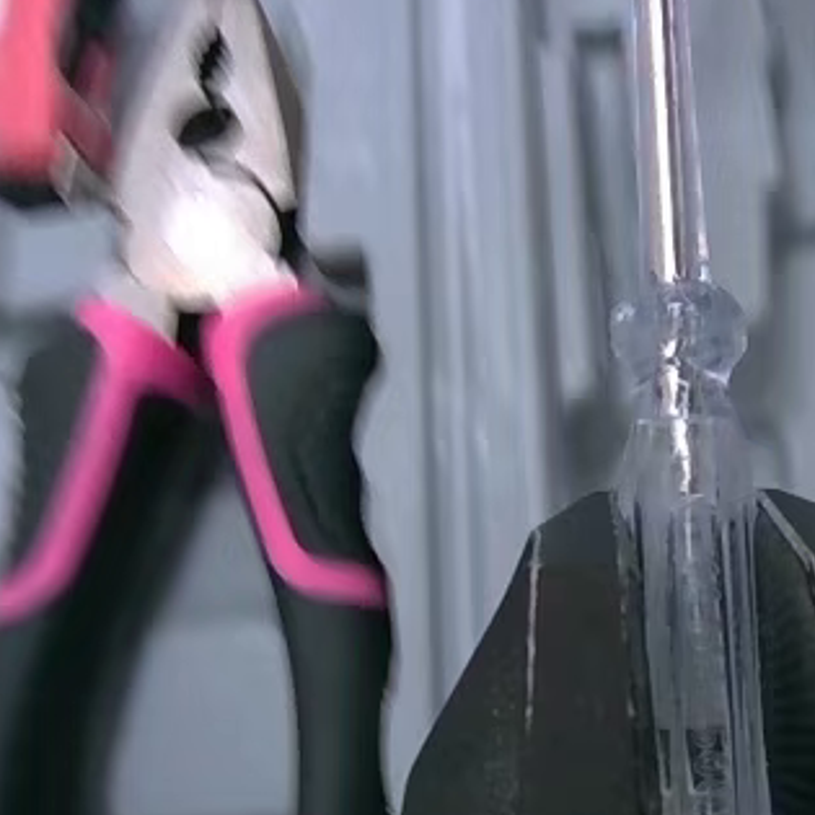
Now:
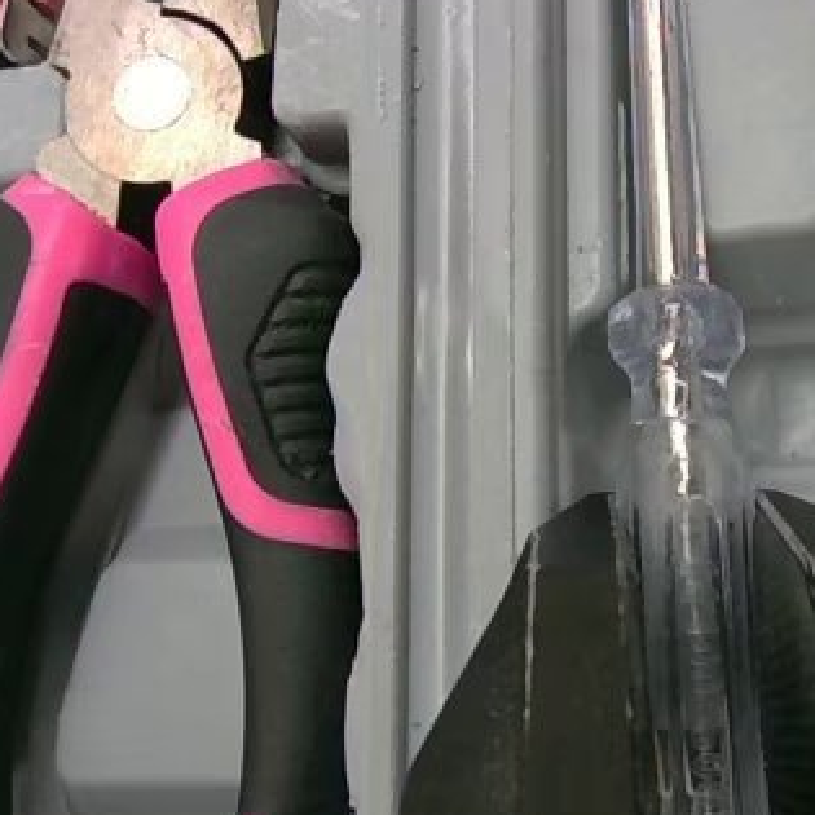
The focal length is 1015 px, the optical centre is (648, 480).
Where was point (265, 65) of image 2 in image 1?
[296, 208]
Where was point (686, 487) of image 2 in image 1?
moved
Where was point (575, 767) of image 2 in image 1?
on the gripper
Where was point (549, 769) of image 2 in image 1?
on the gripper
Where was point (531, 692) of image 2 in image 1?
on the gripper
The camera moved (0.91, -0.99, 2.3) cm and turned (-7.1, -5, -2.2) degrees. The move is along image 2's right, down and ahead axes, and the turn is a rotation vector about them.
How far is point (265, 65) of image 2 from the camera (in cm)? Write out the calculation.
Match in image 1: (296, 208)
Lens distortion: small
Without the rotation = (296, 208) rotated by (7.1, 5, 2.2) degrees = (393, 65)
Shift in x = 393 - 265 = 128 px
Pixels from centre = 393 - 648 = -255 px
Depth = (focal length * move right - pixels from centre * move ahead) / shift = (1015 * 0.91 - (-255) * 2.3) / 128 = (923.65 - (-586.5)) / 128 = 1510.15 / 128 = 11.8 cm
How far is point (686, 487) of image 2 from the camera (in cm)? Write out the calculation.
Match in image 1: it moved, so can't triangulate
Depth ≈ 9.8 cm
